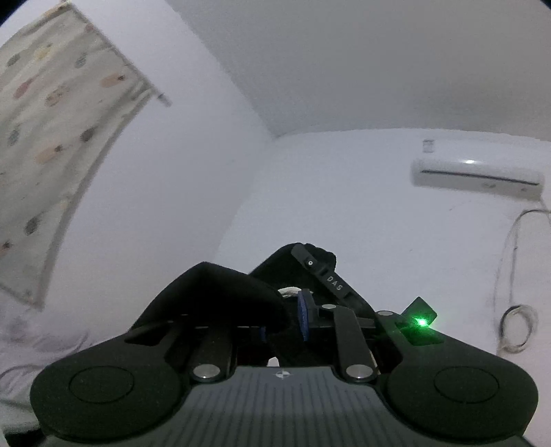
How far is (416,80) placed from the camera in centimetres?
109.1

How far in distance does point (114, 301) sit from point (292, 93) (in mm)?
1814

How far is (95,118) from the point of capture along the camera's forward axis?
106.8 centimetres

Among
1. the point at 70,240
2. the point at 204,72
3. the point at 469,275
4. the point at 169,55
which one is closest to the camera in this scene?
the point at 469,275

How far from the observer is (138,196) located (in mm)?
1368

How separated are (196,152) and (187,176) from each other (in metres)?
0.191

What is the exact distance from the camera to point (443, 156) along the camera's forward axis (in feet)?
3.411

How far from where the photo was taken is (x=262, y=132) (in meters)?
2.125

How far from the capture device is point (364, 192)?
139.2cm

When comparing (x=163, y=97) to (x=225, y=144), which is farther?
(x=225, y=144)

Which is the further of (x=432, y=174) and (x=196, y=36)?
(x=196, y=36)

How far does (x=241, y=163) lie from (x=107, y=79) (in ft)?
4.002

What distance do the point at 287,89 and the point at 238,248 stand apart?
1.184m

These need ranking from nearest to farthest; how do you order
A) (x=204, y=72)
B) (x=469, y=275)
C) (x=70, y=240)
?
(x=469, y=275) < (x=70, y=240) < (x=204, y=72)

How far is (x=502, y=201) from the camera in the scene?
0.890m

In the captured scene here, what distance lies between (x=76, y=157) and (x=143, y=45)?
88.9 cm

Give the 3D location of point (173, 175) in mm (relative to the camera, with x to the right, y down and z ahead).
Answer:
(-721, -400, 1540)

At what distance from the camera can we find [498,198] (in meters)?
0.907

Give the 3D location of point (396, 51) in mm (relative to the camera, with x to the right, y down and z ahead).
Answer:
(585, -971, 1000)

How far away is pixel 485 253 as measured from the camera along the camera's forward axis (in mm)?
863

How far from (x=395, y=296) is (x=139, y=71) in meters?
1.946

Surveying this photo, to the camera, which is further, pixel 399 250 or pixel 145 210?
pixel 145 210

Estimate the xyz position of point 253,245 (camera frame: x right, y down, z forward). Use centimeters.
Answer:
(-20.2, 5.4, 167.4)
